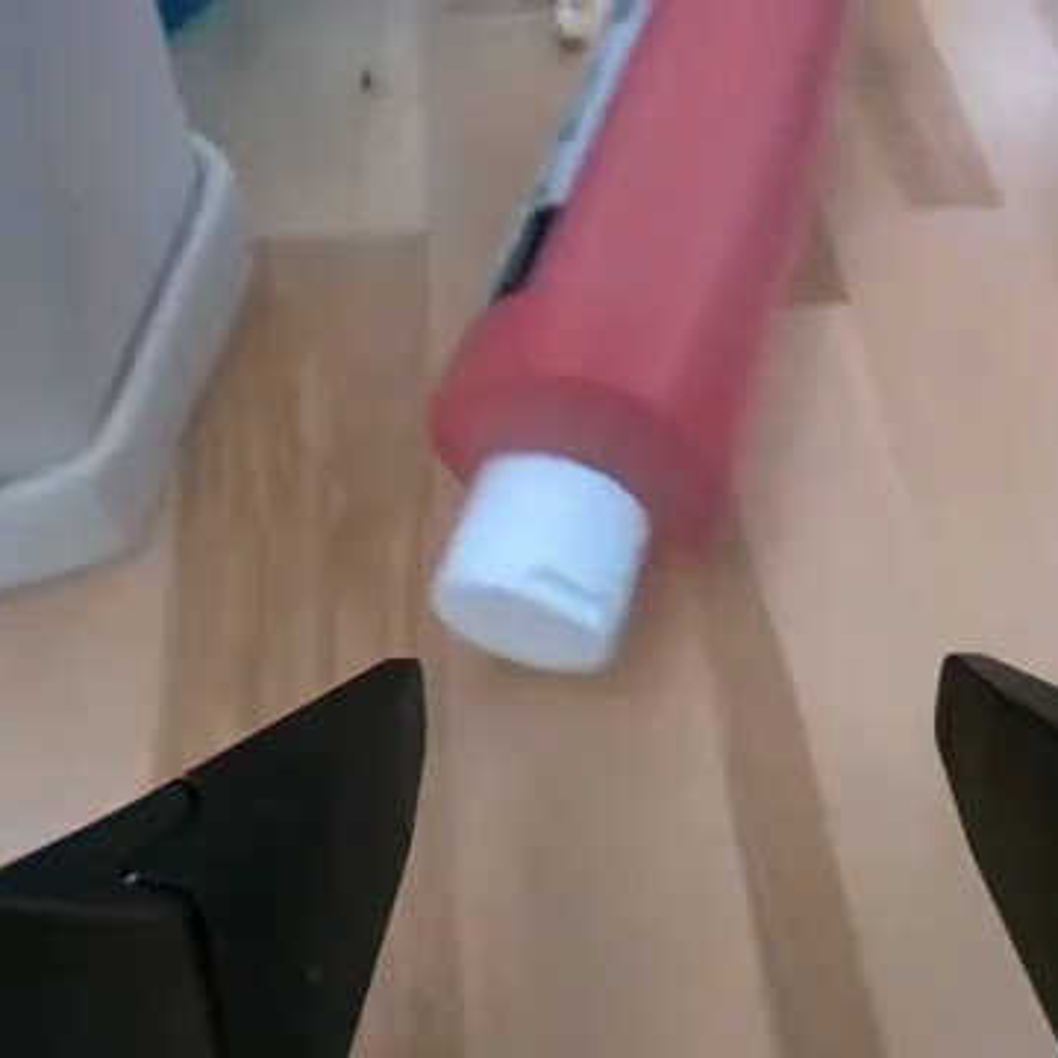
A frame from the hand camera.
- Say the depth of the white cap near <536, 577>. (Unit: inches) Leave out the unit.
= 5.2
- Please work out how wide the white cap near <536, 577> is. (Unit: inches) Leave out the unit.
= 1.1
